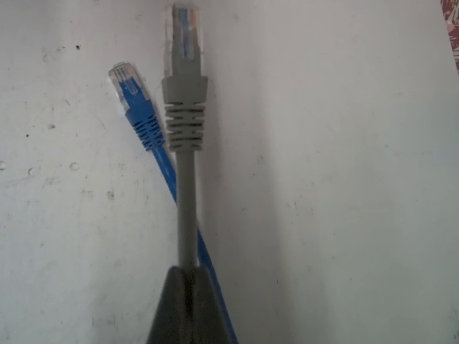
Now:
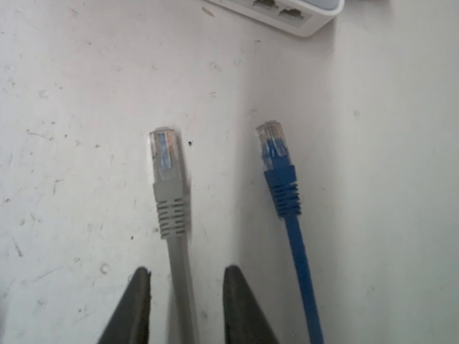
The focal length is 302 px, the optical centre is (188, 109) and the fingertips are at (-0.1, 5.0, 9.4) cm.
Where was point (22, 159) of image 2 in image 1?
out of view
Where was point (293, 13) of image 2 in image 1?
out of view
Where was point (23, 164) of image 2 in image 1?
out of view
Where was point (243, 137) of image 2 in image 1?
[132, 40]
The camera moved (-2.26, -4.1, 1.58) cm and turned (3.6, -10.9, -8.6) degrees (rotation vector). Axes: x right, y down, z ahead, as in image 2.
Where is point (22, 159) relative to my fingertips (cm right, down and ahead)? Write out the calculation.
In image 1: out of view, so can't triangulate
Estimated depth: about 12.2 cm
Right of the camera = (x - centre x) * depth / focal length = (22 - 188) * 12.2 / 302 = -6.7 cm
Down from the camera = (y - centre y) * depth / focal length = (159 - 109) * 12.2 / 302 = 2.0 cm
Offset = (right, down, depth) - fingertips = (-6.7, 2.0, 12.2) - (-0.1, 5.0, 9.4) = (-6.6, -3.0, 2.8) cm
Between the fingers? no
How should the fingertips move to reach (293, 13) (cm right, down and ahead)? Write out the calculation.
In image 1: out of view, so can't triangulate
Estimated depth: about 15.9 cm
Right of the camera: about 5.6 cm
Down from the camera: about -4.8 cm
Offset = (right, down, depth) - fingertips = (5.6, -4.8, 15.9) - (-0.1, 5.0, 9.4) = (5.7, -9.8, 6.5) cm
Between the fingers? no
